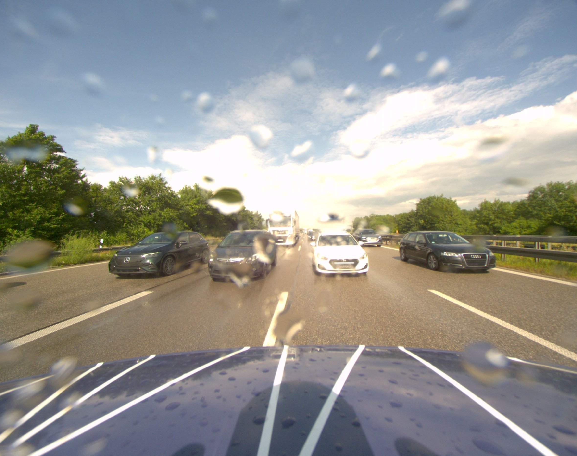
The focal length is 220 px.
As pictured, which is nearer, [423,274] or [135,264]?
[135,264]

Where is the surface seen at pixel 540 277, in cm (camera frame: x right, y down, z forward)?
(795, 157, 705)

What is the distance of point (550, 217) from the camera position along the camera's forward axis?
28684 mm

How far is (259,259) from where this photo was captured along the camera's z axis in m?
7.18

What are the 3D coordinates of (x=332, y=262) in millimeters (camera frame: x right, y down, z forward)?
(1427, 1112, 7146)

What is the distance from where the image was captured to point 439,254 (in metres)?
7.74

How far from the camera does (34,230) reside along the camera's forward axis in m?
14.2

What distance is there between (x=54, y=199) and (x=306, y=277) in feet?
59.8

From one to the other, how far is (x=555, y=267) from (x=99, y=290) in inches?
573

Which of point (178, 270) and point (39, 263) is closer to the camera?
point (178, 270)

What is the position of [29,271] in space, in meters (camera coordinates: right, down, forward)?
(-12.47, 2.08, 10.57)

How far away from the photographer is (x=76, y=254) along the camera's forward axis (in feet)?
40.1

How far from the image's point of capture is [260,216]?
7903 cm

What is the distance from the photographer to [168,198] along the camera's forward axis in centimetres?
2834

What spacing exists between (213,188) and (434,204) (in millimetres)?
58875

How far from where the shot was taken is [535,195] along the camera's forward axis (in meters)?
35.8

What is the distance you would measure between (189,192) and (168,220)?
9.95 m

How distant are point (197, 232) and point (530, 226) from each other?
51.6m

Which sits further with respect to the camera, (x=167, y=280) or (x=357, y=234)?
(x=357, y=234)

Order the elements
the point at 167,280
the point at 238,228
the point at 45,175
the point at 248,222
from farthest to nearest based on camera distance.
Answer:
the point at 248,222, the point at 238,228, the point at 45,175, the point at 167,280

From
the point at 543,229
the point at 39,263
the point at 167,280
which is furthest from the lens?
the point at 543,229

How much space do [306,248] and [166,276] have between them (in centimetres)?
1390

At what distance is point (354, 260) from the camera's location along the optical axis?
7161 mm
